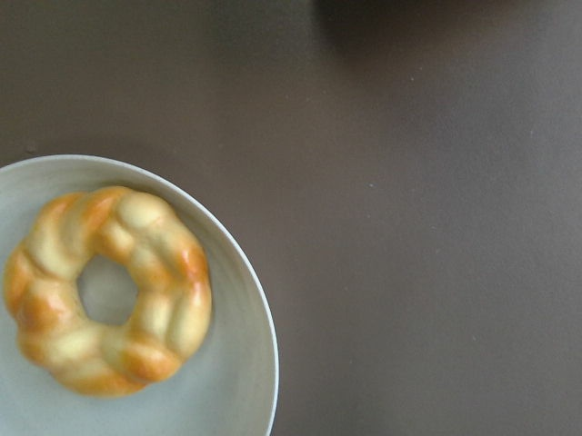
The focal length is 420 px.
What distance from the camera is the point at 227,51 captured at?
8.25 inches

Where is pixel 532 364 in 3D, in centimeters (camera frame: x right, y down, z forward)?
(11.6, 7.1, 20.2)

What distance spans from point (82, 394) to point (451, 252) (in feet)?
0.664

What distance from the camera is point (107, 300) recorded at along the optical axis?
219 millimetres

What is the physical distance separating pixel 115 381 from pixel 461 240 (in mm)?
185

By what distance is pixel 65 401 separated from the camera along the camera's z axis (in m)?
0.224

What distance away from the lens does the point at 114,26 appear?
0.214m

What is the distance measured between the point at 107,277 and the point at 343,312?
0.402ft

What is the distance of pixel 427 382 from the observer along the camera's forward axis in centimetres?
20.6

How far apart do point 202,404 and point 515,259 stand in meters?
0.173

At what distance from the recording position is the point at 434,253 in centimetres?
20.4

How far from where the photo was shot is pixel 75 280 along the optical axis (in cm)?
21.9

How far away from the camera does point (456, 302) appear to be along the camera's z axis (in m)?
0.204

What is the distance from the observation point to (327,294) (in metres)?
0.209

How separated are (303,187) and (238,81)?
0.204 feet

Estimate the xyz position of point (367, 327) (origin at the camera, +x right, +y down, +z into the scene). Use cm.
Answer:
(3.7, 5.5, 20.8)

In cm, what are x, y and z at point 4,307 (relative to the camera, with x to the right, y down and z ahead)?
(-15.3, 4.8, 22.2)

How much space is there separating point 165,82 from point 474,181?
0.524 feet
